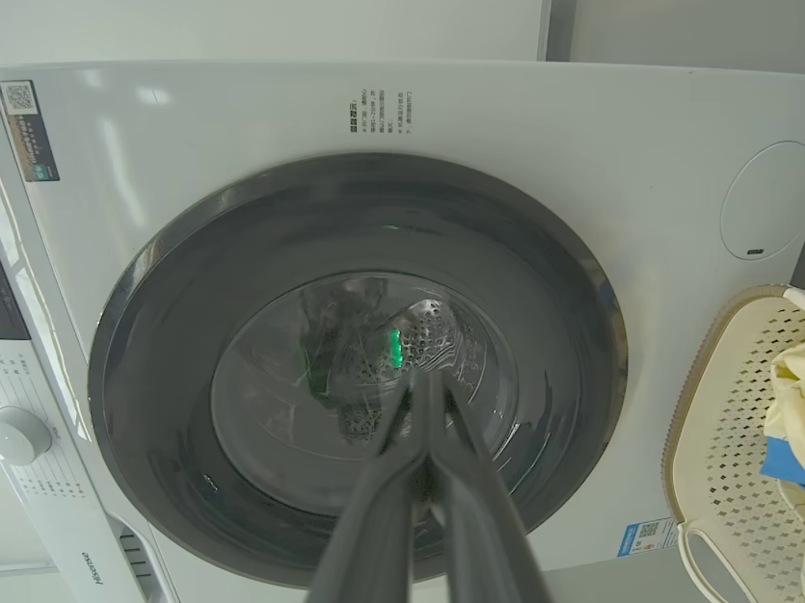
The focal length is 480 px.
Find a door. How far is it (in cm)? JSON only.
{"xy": [161, 380], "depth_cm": 37.1}
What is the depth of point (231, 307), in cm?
36.6
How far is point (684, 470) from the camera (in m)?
0.49
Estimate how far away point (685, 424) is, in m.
0.48
